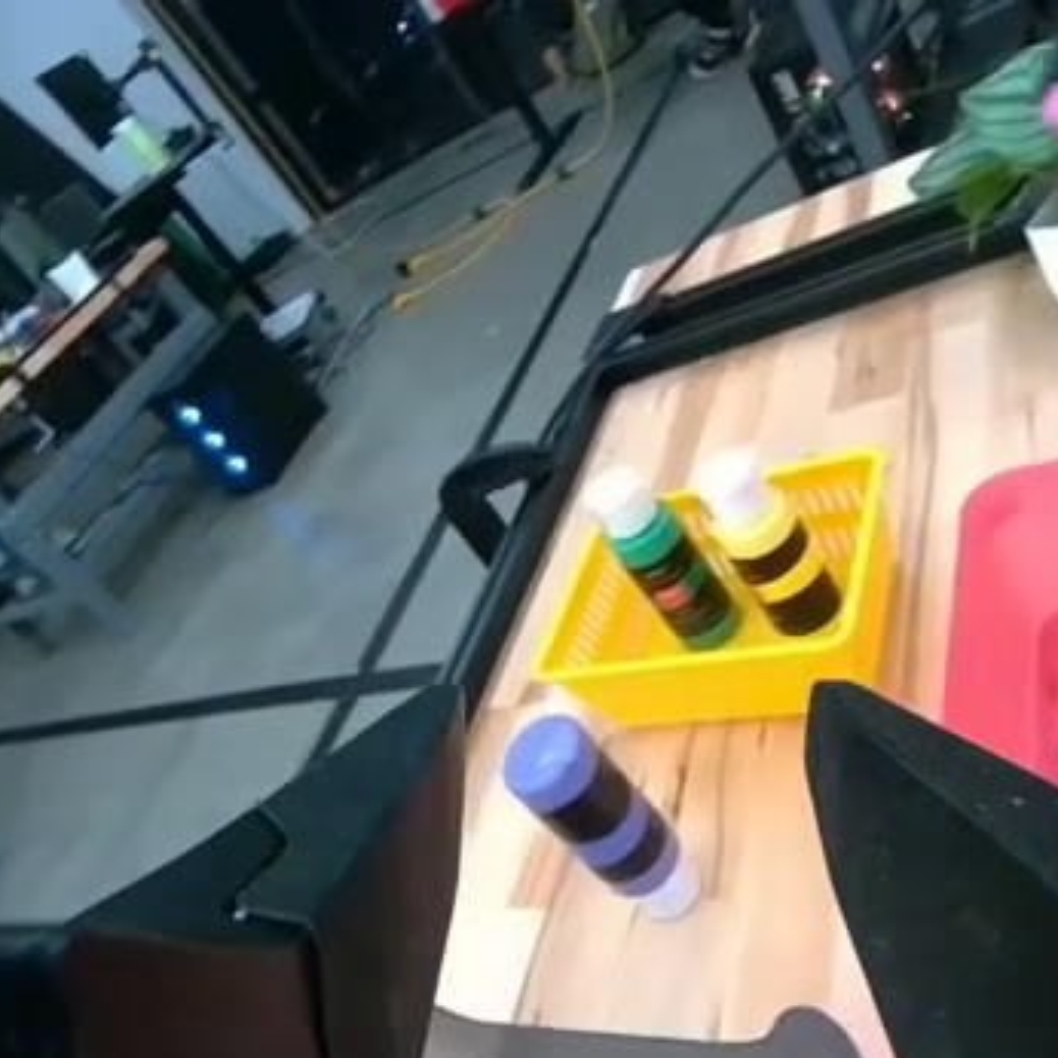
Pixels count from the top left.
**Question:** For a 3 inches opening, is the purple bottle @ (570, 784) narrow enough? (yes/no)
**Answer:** Yes

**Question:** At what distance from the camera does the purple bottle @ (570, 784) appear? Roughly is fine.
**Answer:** 13 inches, roughly.

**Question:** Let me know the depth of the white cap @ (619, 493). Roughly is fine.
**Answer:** Roughly 17 inches from the viewpoint.

